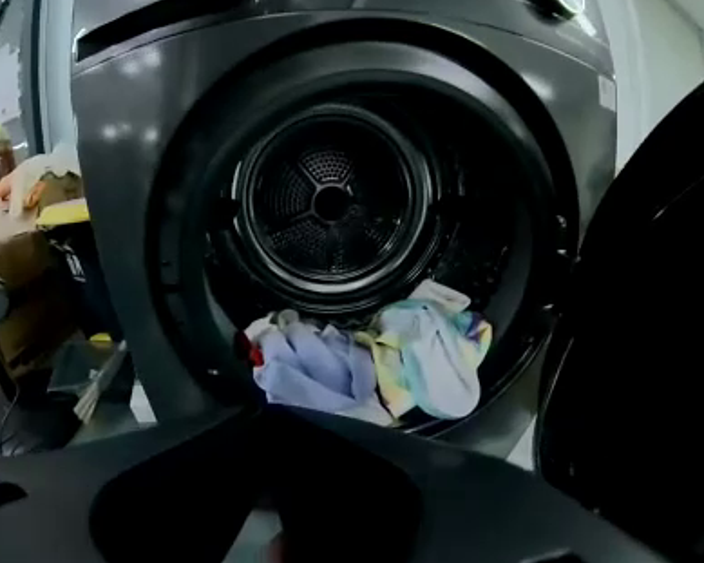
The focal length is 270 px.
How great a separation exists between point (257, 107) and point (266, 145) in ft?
1.510

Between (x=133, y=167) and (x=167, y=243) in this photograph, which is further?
(x=167, y=243)

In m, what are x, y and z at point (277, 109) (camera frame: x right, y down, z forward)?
(-0.053, -0.140, 0.194)

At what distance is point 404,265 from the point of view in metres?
0.750

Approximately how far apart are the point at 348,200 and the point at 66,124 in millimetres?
1650

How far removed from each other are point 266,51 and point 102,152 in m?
0.179

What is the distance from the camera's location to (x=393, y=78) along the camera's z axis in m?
0.197

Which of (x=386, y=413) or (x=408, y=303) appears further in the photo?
(x=408, y=303)

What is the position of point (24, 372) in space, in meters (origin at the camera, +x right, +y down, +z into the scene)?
(-1.085, 0.343, 0.487)

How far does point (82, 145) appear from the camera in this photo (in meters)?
0.162

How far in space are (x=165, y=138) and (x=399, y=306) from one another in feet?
1.178

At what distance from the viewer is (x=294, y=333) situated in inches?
13.01

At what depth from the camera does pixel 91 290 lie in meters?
0.605

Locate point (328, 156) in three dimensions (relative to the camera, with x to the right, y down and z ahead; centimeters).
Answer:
(-4.7, -30.5, 64.1)

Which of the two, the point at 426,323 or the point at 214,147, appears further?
the point at 426,323

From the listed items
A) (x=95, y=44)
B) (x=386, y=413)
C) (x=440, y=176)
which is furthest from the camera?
(x=440, y=176)

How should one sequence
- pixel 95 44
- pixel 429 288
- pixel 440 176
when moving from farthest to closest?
pixel 440 176
pixel 429 288
pixel 95 44

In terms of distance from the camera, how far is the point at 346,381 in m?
0.316

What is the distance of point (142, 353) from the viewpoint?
26.4 cm

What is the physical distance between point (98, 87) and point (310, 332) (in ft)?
1.156

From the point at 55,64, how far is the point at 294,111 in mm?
1917

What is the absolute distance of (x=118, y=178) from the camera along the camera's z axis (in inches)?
7.25

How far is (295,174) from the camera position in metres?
0.644
